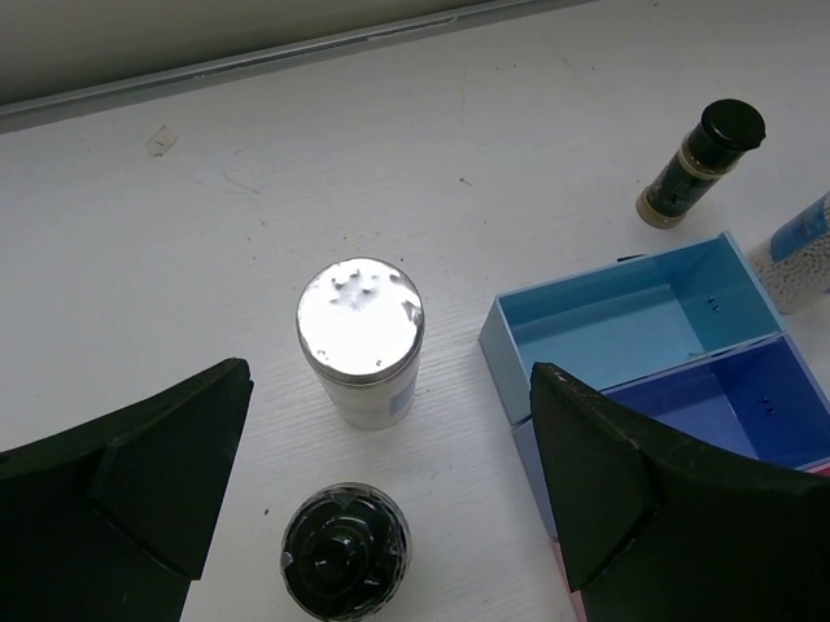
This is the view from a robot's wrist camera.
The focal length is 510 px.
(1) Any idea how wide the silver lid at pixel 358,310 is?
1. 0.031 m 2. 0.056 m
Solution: 2
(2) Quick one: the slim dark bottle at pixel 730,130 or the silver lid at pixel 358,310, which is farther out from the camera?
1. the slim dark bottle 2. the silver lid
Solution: 1
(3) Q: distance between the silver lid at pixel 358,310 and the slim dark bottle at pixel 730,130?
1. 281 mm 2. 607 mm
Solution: 1
